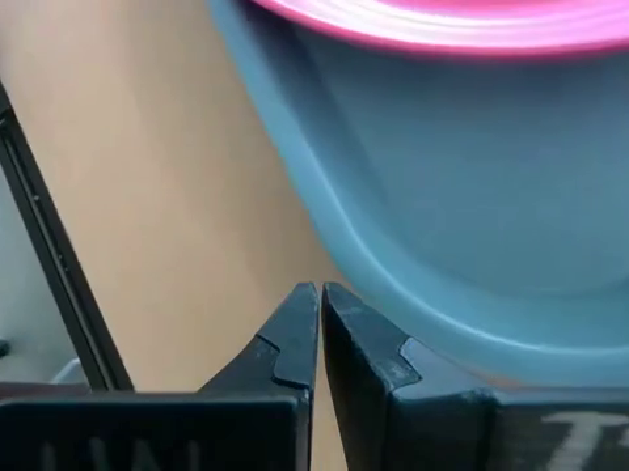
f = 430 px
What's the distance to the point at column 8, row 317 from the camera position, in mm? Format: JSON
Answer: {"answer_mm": 1131}
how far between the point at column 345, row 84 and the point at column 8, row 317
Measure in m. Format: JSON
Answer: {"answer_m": 1.351}
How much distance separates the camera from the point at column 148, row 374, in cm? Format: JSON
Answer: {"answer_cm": 15.4}
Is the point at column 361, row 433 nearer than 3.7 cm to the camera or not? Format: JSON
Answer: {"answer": false}
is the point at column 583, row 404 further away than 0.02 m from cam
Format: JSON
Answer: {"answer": true}
